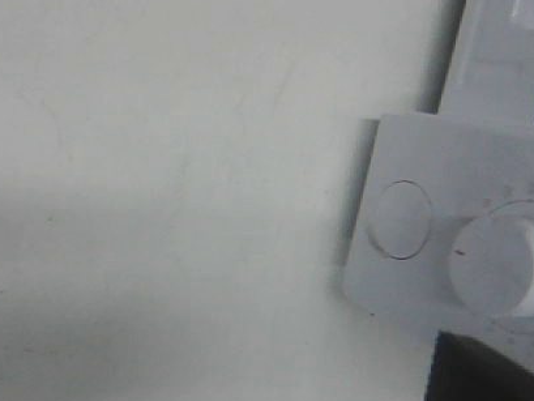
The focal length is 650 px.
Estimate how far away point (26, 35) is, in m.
0.250
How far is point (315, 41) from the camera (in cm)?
30.6
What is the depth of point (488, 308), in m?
0.234
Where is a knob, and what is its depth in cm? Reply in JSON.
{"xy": [512, 268], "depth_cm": 22.6}
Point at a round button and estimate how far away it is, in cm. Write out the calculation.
Pixel: (401, 217)
Edge pixels: (398, 182), (398, 259)
Size in pixels = 259 − 182 = 77 px
Physical size ≈ 3.5 cm
Depth = focal length × physical size / size in pixels = 650 × 3.5 / 77 = 29.5 cm
